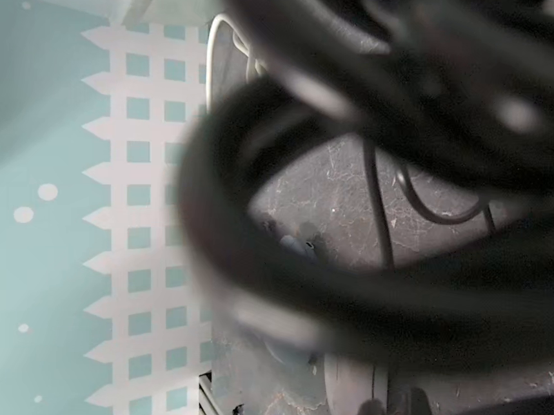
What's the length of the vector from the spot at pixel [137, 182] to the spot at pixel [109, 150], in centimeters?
Approx. 5.6 centimeters.
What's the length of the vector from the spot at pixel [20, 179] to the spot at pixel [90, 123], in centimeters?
Approx. 10.8 centimeters.
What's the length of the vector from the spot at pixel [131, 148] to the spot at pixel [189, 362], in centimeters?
Approx. 32.7 centimeters.
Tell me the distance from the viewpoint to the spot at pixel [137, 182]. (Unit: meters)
Approx. 0.725 meters.
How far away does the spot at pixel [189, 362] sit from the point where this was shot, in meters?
Approx. 0.766 meters.
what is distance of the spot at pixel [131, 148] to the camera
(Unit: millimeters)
Approx. 718 millimeters.
